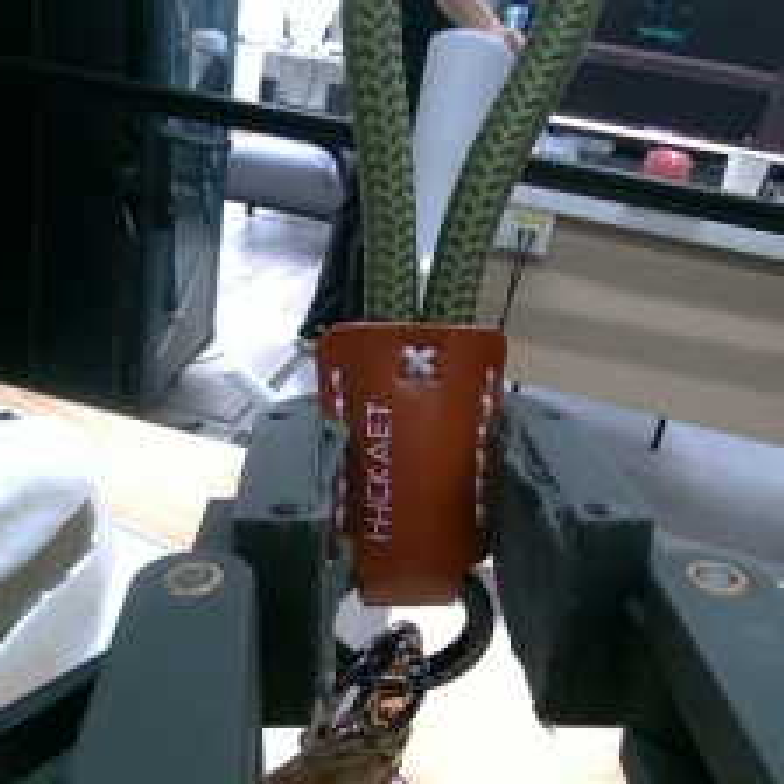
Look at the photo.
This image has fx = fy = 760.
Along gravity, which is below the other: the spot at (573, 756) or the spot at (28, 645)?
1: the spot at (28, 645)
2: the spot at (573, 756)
2: the spot at (573, 756)
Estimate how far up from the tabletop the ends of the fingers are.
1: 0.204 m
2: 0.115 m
1: 0.204 m
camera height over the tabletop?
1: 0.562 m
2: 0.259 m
2: 0.259 m
